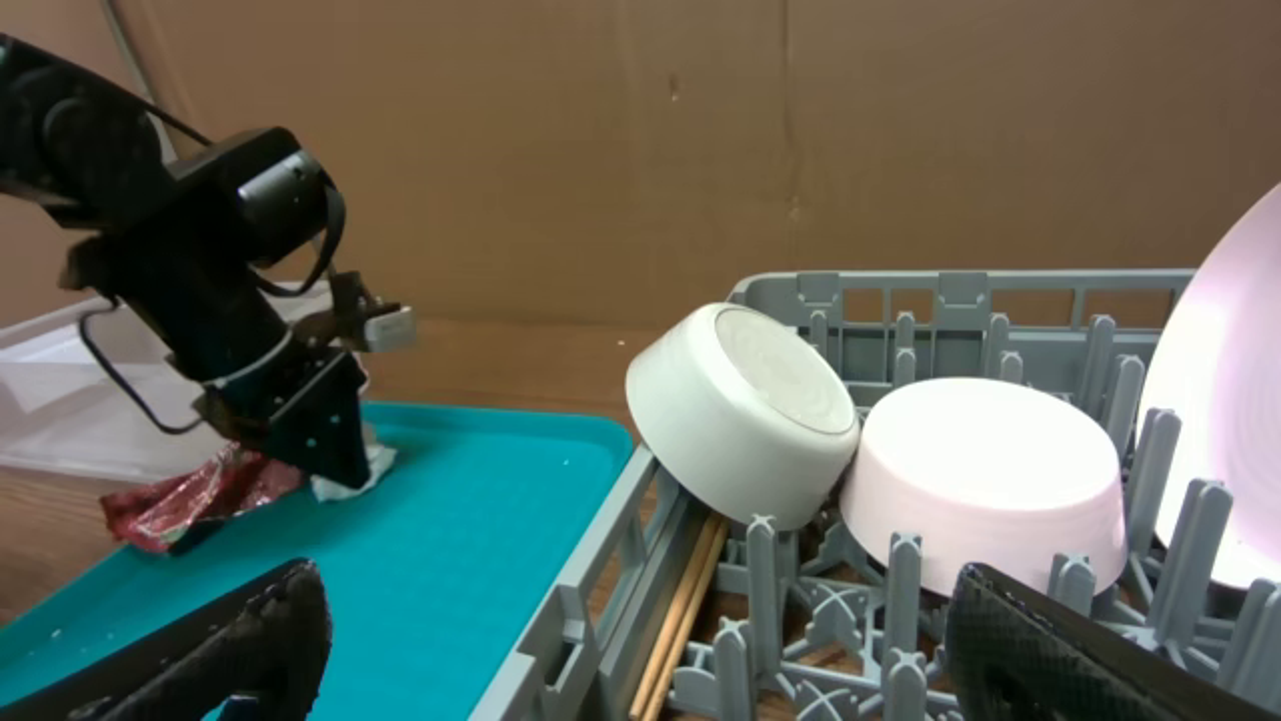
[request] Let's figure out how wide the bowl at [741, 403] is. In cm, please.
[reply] 9.9
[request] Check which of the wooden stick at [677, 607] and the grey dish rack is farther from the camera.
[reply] wooden stick
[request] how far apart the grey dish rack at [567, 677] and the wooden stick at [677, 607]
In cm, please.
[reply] 9.1
